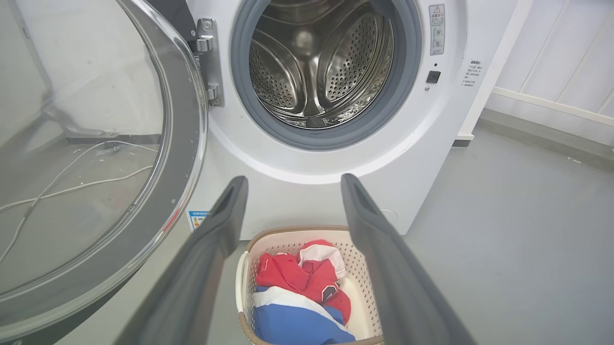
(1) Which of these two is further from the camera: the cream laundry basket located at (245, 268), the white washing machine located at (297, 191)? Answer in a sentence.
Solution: The white washing machine is more distant.
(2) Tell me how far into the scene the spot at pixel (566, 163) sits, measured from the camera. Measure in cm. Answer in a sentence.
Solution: The camera is 118.7 centimetres from the spot at pixel (566, 163).
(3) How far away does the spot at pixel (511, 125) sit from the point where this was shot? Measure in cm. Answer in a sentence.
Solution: I'd say 155.8 centimetres.
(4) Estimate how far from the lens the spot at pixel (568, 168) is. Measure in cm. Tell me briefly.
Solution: Depth: 114.1 centimetres.
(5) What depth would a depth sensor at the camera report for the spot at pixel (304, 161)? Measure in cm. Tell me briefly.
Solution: 53.2 centimetres or so.
